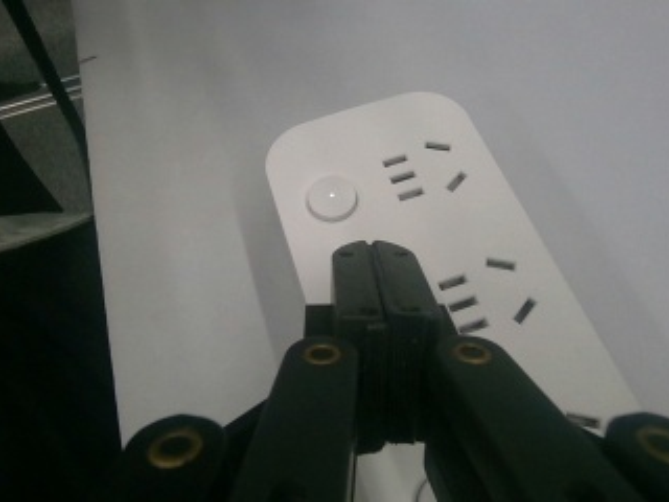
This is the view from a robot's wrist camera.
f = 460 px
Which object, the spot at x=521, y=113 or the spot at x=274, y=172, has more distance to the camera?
The spot at x=521, y=113.

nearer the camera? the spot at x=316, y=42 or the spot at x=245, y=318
The spot at x=245, y=318.

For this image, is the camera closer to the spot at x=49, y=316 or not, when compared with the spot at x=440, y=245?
Nope.

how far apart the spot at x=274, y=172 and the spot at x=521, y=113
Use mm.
110 mm.

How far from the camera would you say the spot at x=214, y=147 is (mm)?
187 mm.

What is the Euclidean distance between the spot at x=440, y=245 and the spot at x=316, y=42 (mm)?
131 mm.

